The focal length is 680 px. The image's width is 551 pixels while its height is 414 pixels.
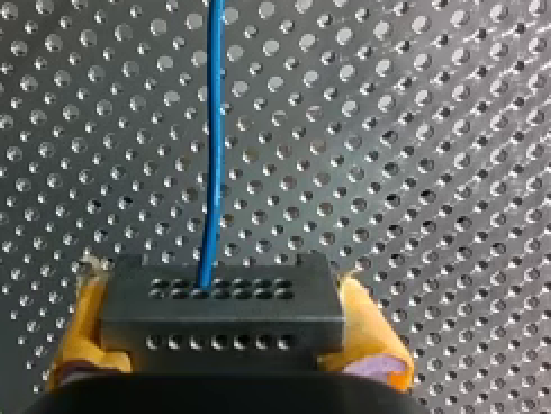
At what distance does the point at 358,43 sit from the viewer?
14.78 inches

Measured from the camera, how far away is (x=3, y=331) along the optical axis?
44.2 cm

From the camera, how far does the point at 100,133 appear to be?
39.0cm

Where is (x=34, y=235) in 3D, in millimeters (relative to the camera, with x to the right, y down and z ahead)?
(-151, 18, 414)

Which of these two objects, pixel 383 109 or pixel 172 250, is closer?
pixel 383 109

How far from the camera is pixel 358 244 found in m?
0.42

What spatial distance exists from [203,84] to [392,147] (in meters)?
0.12

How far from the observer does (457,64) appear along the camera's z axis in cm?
38.2

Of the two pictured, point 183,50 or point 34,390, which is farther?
point 34,390

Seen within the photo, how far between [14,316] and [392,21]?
0.986ft

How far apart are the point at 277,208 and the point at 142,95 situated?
4.13 inches

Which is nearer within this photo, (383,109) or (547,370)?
(383,109)

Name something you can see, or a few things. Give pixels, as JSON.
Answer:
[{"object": "black connector block", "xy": [221, 293]}, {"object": "blue cable", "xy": [214, 104]}]

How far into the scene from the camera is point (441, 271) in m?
0.43

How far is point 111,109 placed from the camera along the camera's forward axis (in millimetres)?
385

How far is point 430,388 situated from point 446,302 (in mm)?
66

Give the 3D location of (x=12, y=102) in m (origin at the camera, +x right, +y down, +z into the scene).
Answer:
(-0.153, -0.061, 0.382)

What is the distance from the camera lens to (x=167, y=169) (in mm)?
400
